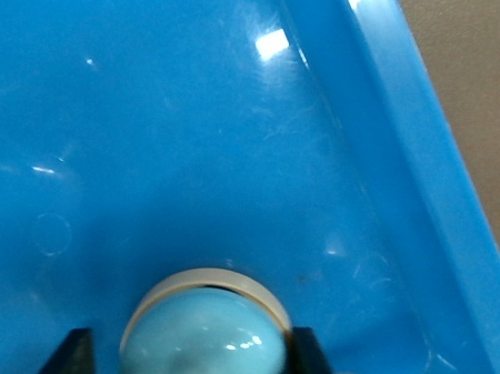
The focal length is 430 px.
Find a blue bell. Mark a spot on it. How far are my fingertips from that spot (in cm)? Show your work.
Where the fingertips would meet: pixel (191, 342), depth ~ 16.4 cm
Blue bell: pixel (208, 357), depth ~ 12.7 cm
Ahead = object depth - fingertip depth = 12.7 - 16.4 = -3.7 cm
Right of the fingertips ~ 0.7 cm
Down from the fingertips ~ -0.9 cm
Straight-line distance = sqrt(ahead**2 + right**2 + down**2) = sqrt((-3.7)**2 + 0.7**2 + (-0.9)**2) = 3.9 cm
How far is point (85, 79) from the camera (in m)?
0.156
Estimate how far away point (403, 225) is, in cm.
14.4
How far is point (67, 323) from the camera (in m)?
0.168
